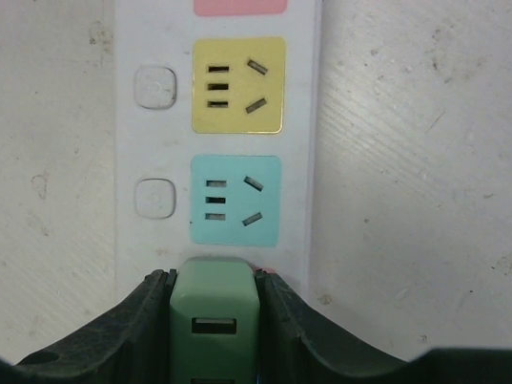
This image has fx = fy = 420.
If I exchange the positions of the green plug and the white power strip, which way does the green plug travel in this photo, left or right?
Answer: Right
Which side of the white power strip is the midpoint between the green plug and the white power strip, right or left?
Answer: Left
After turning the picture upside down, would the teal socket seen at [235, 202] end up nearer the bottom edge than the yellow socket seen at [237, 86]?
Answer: No
